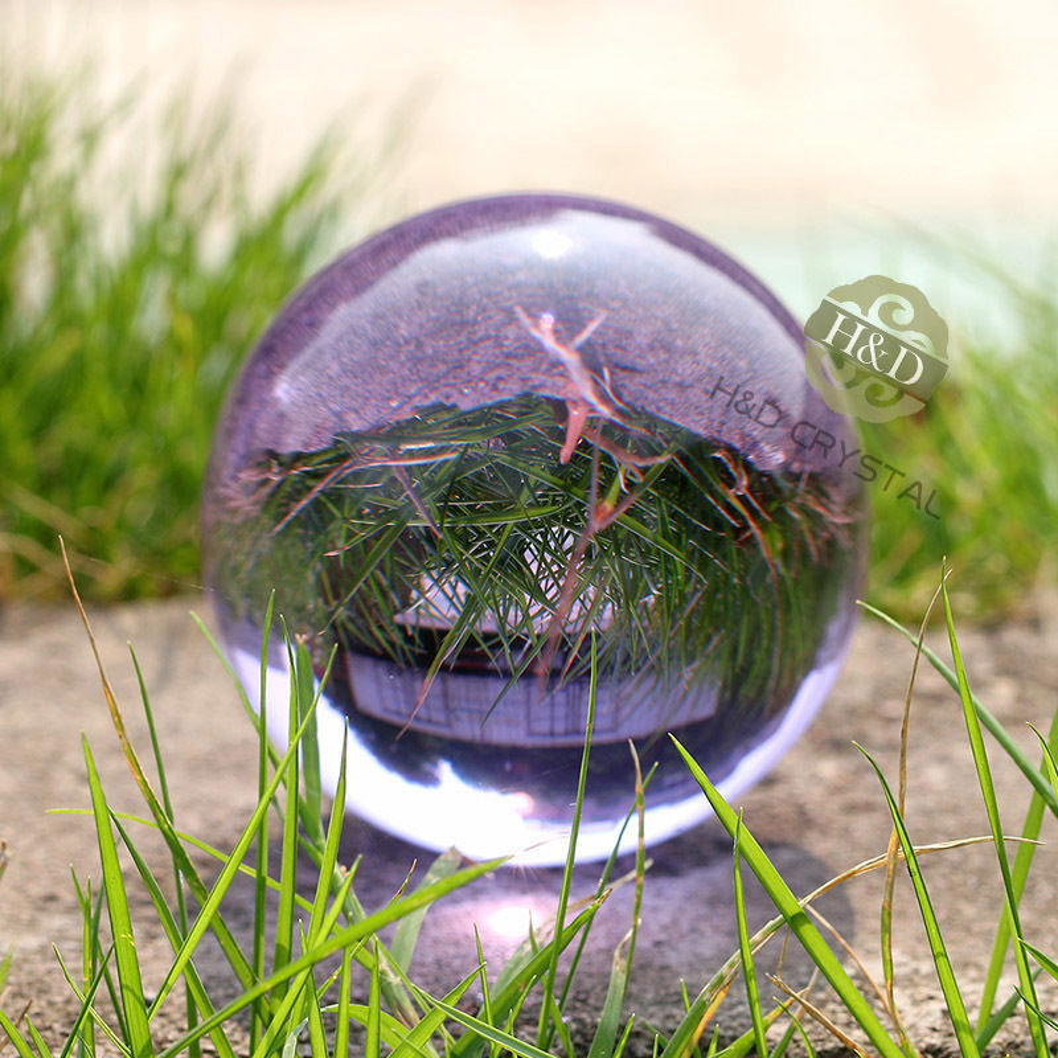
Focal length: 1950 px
the transparent sphere at (537, 523) aperture needed: 8.3 cm.
the transparent sphere at (537, 523) range from camera: 23.6 cm.
viewer distance to the green grass blade at (291, 811): 20.6 cm.
